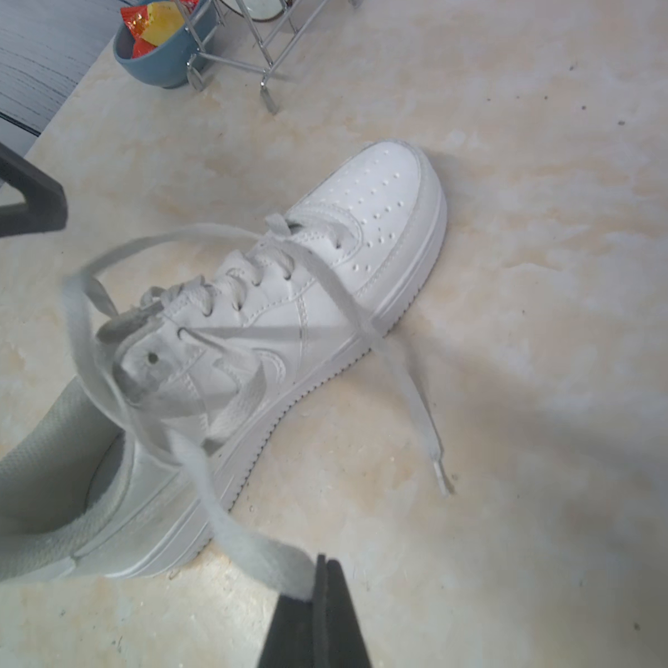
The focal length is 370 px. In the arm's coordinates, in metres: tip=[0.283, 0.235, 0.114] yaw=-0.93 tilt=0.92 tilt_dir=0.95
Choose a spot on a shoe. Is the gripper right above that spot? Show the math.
Shoe: pixel (115, 490)
Spot straight below the gripper: (393, 548)
Error right in the image ≈ -0.093 m
Error up in the image ≈ 0.021 m
Image right, in the arm's axes = (cos(yaw), sin(yaw)) = (cos(-0.93), sin(-0.93)) = (0.598, -0.802)
Image up, in the arm's axes = (-sin(yaw), cos(yaw)) = (0.802, 0.598)
Move = error right × image right + error up × image up = -0.093 × (0.598, -0.802) + 0.021 × (0.802, 0.598) = (-0.039, 0.087) m
Target = tip + move = (0.283, 0.235) + (-0.039, 0.087) = (0.244, 0.322) m
Length of the move = √((-0.039)² + 0.087²) = 0.095 m
Lined up (within 0.02 m)? 0.095 ≥ 0.02, so no
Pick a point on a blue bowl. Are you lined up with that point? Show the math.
Blue bowl: pixel (160, 68)
Spot straight below the gripper: (393, 548)
Error right in the image ≈ -0.191 m
Error up in the image ≈ 0.391 m
Image right, in the arm's axes = (cos(yaw), sin(yaw)) = (cos(-0.93), sin(-0.93)) = (0.598, -0.802)
Image up, in the arm's axes = (-sin(yaw), cos(yaw)) = (0.802, 0.598)
Move = error right × image right + error up × image up = -0.191 × (0.598, -0.802) + 0.391 × (0.802, 0.598) = (0.199, 0.387) m
Target = tip + move = (0.283, 0.235) + (0.199, 0.387) = (0.482, 0.622) m
Length of the move = √(0.199² + 0.387²) = 0.435 m
Lined up (within 0.02 m)? 0.435 ≥ 0.02, so no
